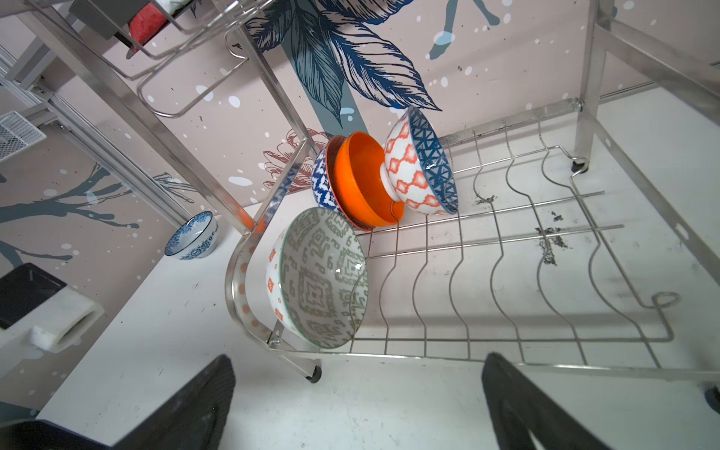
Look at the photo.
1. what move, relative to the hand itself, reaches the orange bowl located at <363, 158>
0.4 inches right, 0.4 inches up, 10.2 inches forward
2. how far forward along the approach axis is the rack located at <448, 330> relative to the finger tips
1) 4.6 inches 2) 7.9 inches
1
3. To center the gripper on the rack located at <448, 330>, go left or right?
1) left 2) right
2
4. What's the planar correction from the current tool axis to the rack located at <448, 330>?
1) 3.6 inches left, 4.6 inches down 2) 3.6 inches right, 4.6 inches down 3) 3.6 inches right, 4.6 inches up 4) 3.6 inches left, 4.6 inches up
2
